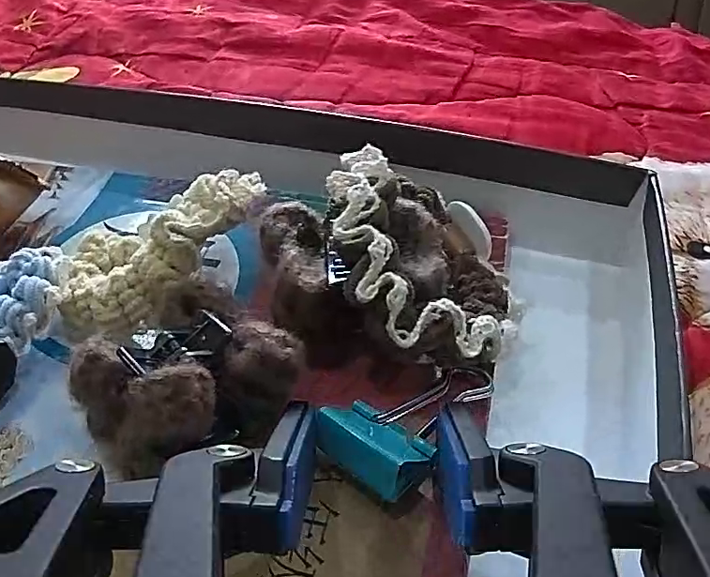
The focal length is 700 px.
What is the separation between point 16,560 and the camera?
0.207ft

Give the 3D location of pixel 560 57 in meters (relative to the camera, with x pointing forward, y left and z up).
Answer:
(0.407, -0.128, 0.144)

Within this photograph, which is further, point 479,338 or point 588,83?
point 588,83

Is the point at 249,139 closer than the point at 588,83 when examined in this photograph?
Yes

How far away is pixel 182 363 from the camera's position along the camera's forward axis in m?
0.154

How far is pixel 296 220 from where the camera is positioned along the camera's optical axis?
202 mm

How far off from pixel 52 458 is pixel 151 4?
0.393 metres

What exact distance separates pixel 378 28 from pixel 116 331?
0.322 m

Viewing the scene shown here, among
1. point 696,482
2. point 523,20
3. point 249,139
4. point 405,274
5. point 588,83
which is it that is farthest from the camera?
point 523,20

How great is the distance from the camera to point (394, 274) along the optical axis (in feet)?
0.568

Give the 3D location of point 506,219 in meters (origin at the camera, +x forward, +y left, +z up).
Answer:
(0.241, -0.053, 0.024)

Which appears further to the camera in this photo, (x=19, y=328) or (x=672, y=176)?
(x=672, y=176)

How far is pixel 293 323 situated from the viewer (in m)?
0.185

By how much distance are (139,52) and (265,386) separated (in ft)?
1.039

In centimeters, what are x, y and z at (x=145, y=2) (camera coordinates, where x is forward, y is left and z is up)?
(47.1, 15.6, 20.9)

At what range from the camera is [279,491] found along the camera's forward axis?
9.7cm

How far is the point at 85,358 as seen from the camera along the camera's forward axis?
0.158 meters

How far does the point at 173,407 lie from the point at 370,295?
53 millimetres

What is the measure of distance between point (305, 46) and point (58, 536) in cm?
36.9

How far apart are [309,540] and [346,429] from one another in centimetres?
2.8

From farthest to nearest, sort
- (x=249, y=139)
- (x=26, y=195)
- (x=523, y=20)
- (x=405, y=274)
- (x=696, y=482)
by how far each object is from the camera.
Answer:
(x=523, y=20) → (x=249, y=139) → (x=26, y=195) → (x=405, y=274) → (x=696, y=482)

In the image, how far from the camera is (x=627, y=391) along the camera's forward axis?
18.0 centimetres

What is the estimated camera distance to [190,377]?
0.491 feet
